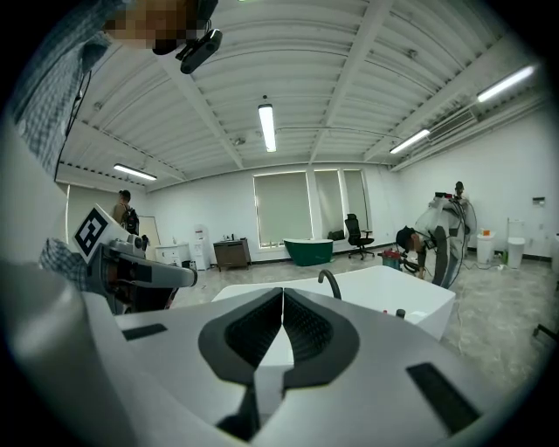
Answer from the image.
1. At what distance from the camera does point (376, 144) appear? A rough figure will do.
Around 274 centimetres.
2. How much greater is the camera distance to point (213, 279) than to the faucet seen at (332, 281)? A rough figure will do.
By about 220 centimetres.
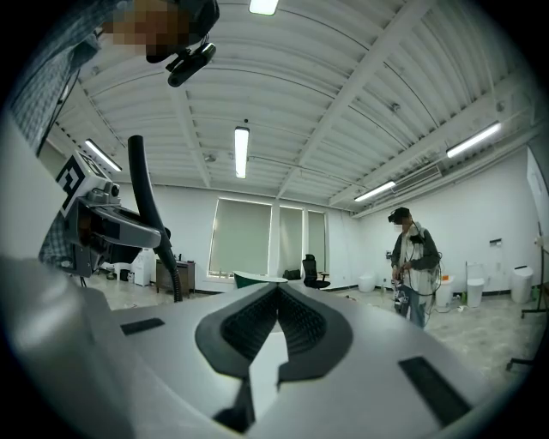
3. At what distance from the camera does point (358, 111) appear? A rough figure will do.
Around 128 centimetres.
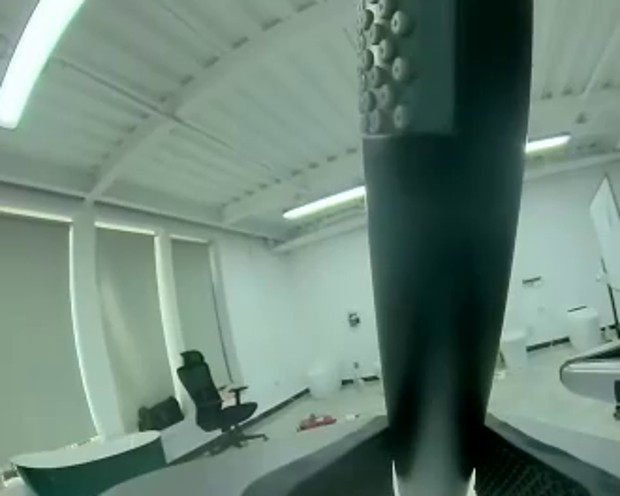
4. At what distance from the camera does the handle seen at (434, 357) appear? A rough figure will do.
Around 7 centimetres.
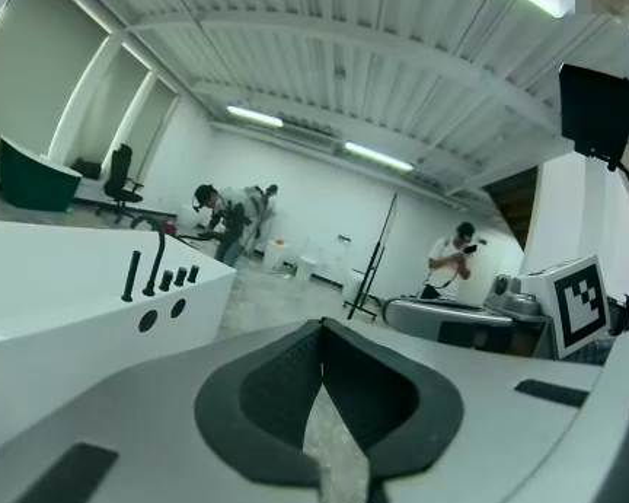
5. At what distance from the camera does point (325, 289) appear? A rough figure will do.
Around 435 centimetres.
